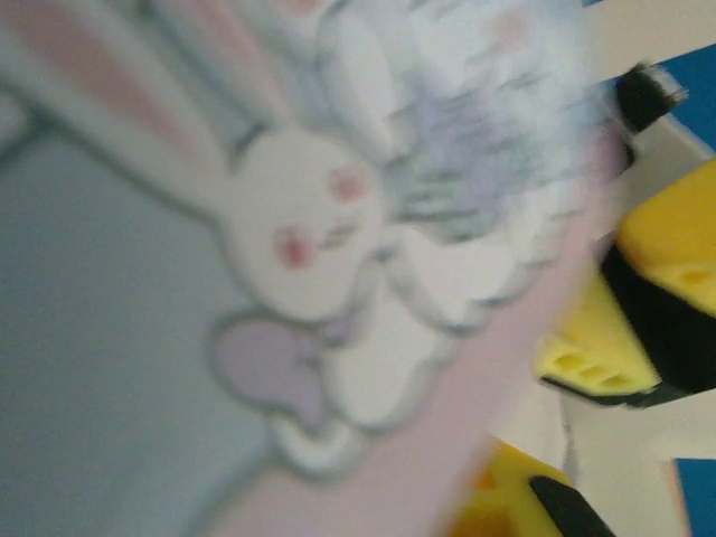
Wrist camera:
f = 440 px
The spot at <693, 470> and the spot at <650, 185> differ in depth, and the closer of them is the spot at <650, 185>.
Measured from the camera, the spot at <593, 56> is 0.626 meters away.
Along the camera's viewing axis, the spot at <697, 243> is 0.099 meters out.
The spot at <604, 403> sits 0.156 meters from the camera.
